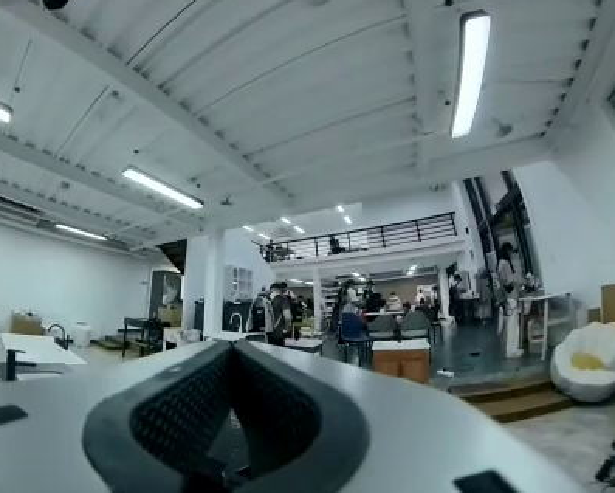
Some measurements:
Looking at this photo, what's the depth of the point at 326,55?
1.42 metres
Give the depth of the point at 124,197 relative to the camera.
2.66 metres
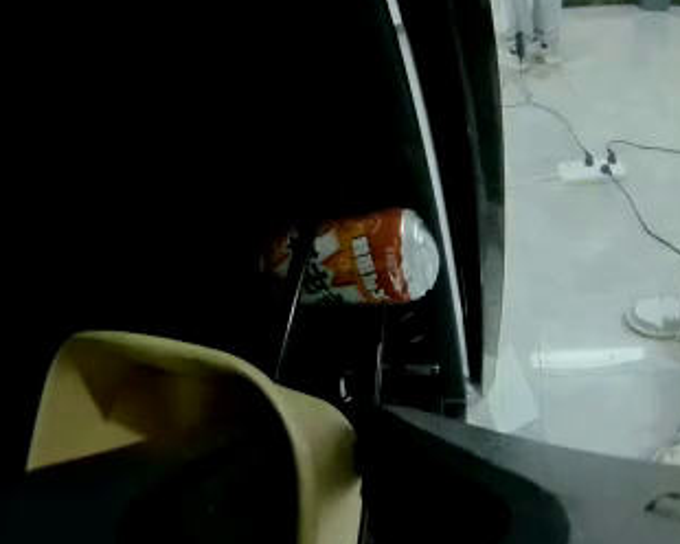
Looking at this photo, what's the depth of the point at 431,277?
0.21 metres
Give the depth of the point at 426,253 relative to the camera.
0.20 metres
